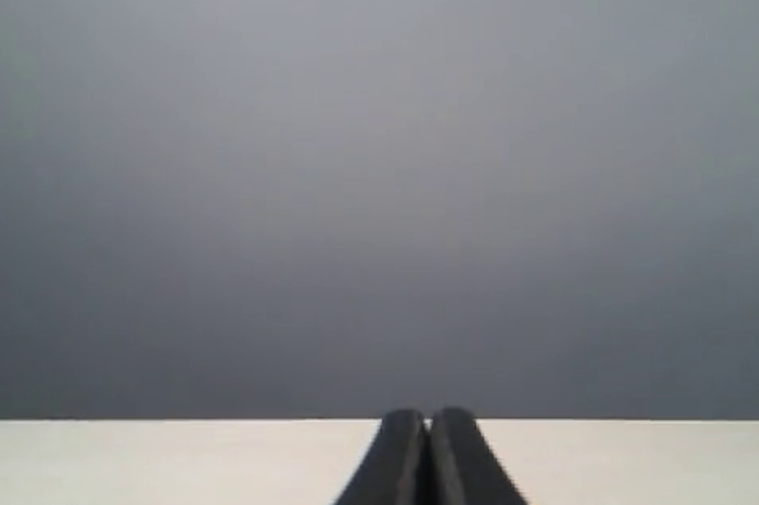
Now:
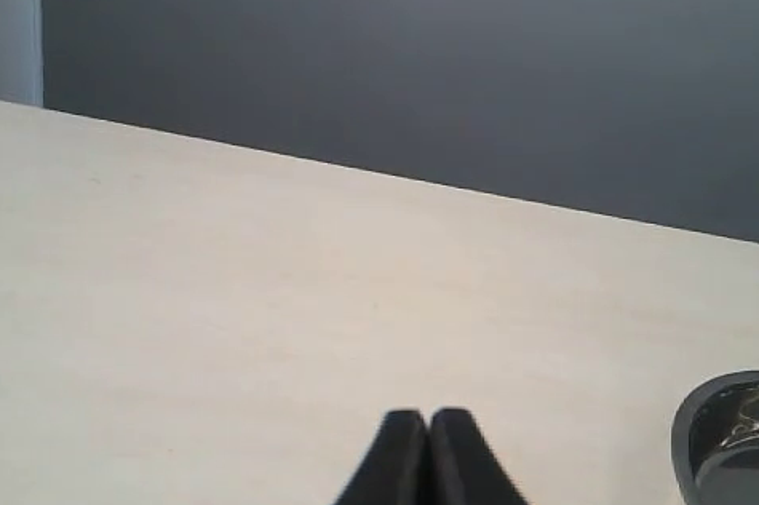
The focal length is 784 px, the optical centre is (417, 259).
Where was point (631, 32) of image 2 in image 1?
[465, 229]
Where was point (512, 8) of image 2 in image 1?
[349, 223]
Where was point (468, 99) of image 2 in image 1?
[322, 313]
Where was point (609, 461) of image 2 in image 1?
out of view
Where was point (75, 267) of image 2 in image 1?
out of view
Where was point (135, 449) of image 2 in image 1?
out of view
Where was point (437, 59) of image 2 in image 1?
[284, 280]
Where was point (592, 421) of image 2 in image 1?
out of view
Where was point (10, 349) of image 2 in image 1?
out of view
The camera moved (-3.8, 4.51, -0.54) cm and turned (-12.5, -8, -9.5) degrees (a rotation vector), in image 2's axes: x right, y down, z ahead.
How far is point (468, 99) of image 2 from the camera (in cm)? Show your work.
In image 1: (322, 313)
Lens distortion: small
With the camera's turn undone = (322, 313) rotated by (12.5, 8, 9.5) degrees = (438, 134)
Parallax in y = 134 - 99 = 35 px
Pixels from centre = 134 - 259 = -125 px
Depth = (focal length * move down - pixels from centre * move ahead) / parallax = (784 * 4.51 - (-125) * (-0.54)) / 35 = (3535.84 - 67.5) / 35 = 3468.34 / 35 = 99.1 cm
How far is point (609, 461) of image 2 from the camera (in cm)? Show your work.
In image 1: out of view, so can't triangulate
Depth by eye ~ 43.1 cm
